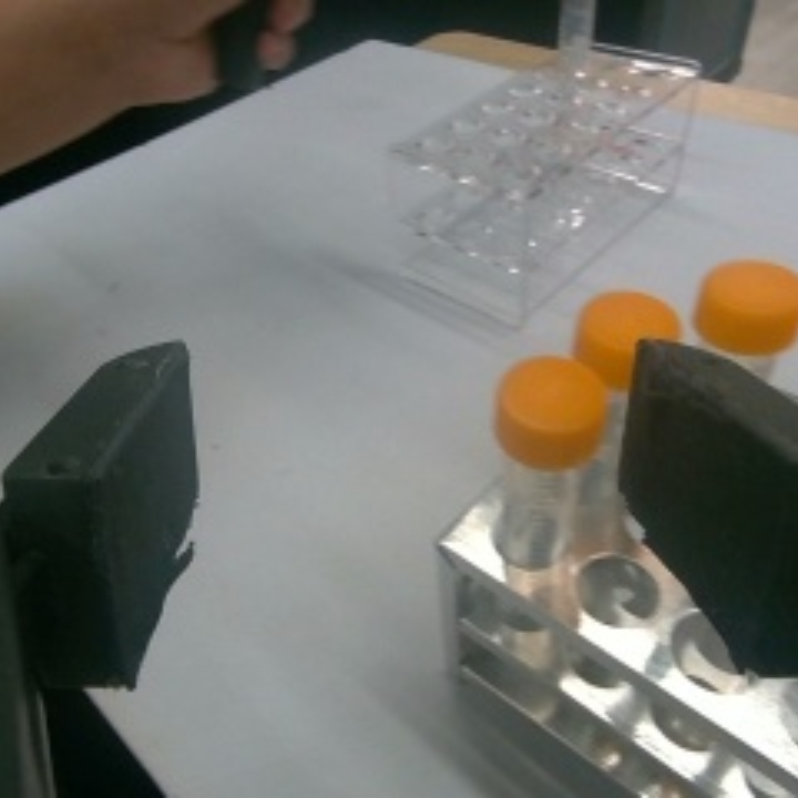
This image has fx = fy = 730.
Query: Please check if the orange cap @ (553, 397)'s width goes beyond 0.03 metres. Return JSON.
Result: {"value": false}
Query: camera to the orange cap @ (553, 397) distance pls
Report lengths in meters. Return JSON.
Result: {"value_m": 0.136}
